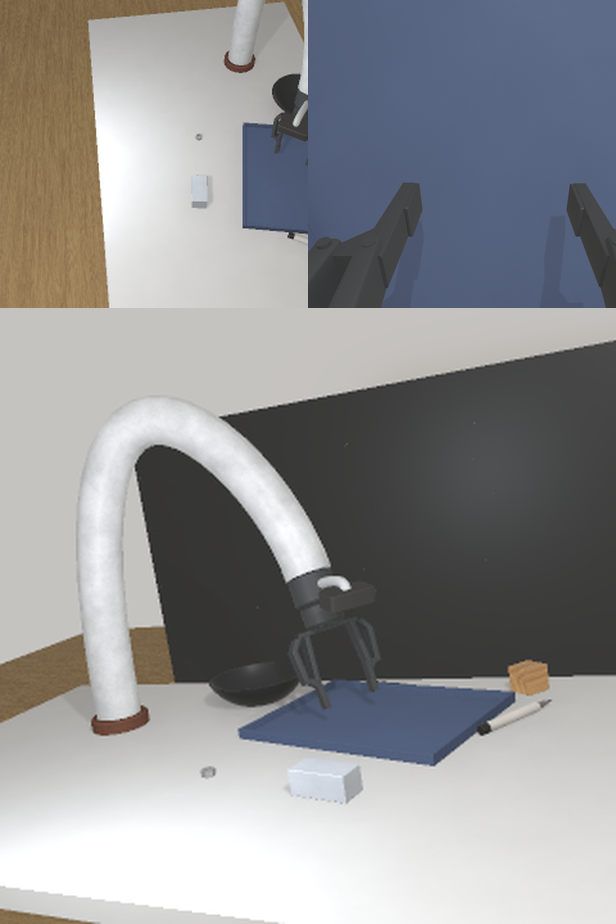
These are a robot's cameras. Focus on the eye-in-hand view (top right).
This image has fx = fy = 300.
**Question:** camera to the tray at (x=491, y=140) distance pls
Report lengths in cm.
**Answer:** About 16.5 cm.

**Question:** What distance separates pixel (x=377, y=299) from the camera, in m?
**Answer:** It's roughly 0.103 m from the lens.

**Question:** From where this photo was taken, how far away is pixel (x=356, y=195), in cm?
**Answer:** Maybe 18.3 cm.

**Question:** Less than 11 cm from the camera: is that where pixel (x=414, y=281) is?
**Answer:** no

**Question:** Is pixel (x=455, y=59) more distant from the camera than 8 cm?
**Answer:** yes

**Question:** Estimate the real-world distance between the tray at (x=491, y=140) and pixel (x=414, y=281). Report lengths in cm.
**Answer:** It's about 9.8 cm.

